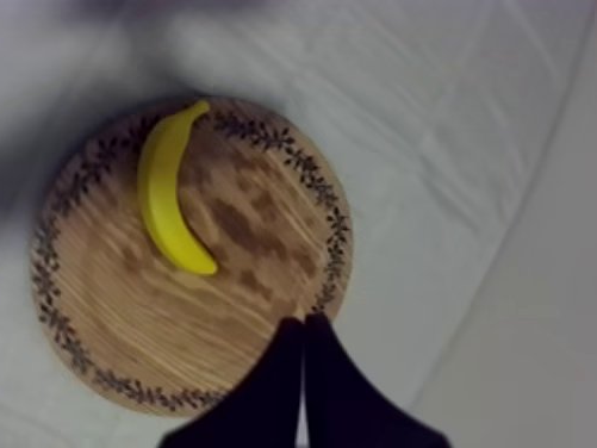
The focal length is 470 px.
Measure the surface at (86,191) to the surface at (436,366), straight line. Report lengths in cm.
about 48.2 centimetres
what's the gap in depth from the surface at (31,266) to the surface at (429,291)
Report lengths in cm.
about 21.4 centimetres
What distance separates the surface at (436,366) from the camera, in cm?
about 58.4 centimetres
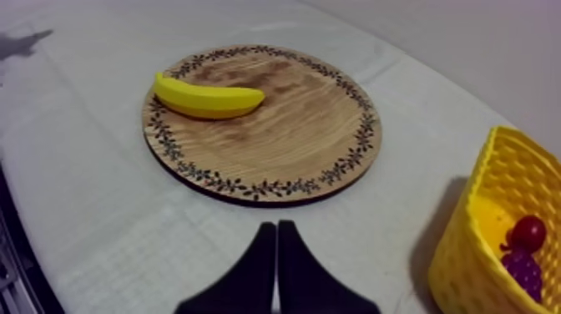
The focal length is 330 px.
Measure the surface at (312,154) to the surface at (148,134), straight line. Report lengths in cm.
about 18.6 centimetres
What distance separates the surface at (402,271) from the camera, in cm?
about 28.5 centimetres
